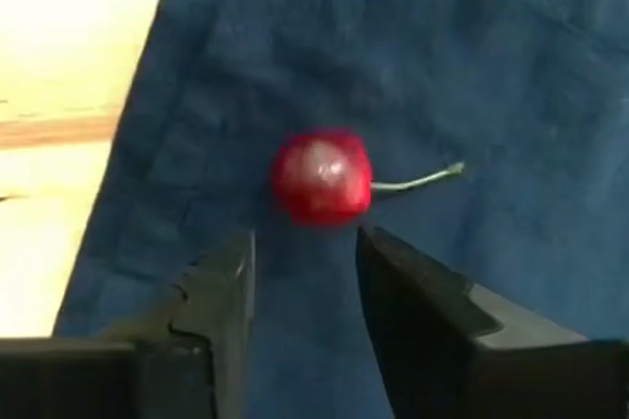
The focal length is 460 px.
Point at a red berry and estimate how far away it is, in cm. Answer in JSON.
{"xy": [320, 171], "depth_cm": 10.2}
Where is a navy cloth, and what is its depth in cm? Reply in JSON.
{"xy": [418, 26], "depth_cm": 10.2}
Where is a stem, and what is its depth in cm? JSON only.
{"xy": [379, 186], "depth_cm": 11.5}
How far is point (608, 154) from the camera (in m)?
0.124
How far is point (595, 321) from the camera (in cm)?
13.3
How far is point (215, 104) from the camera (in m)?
0.099
